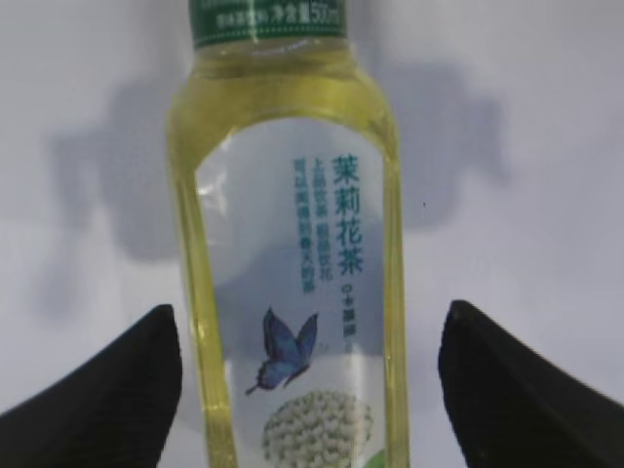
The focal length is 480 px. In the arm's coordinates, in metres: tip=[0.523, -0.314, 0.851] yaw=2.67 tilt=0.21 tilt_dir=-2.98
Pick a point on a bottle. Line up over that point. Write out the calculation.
Bottle: at (292, 244)
Spot straight below the gripper: (309, 316)
Gap right in the picture ≈ -0.006 m
Gap up in the picture ≈ 0.022 m
Picture right, in the arm's axes = (cos(yaw), sin(yaw)) = (cos(2.67), sin(2.67)) = (-0.891, 0.454)
Picture up, in the arm's axes = (-sin(yaw), cos(yaw)) = (-0.454, -0.891)
Move = gap right × picture right + gap up × picture up = -0.006 × (-0.891, 0.454) + 0.022 × (-0.454, -0.891) = (-0.005, -0.022) m
Goal = tip + move = (0.523, -0.314) + (-0.005, -0.022) = (0.518, -0.336) m
Distance to move = √((-0.005)² + (-0.022)²) = 0.023 m
Lined up to begin with (within 0.02 m)? 0.023 ≥ 0.02, so no
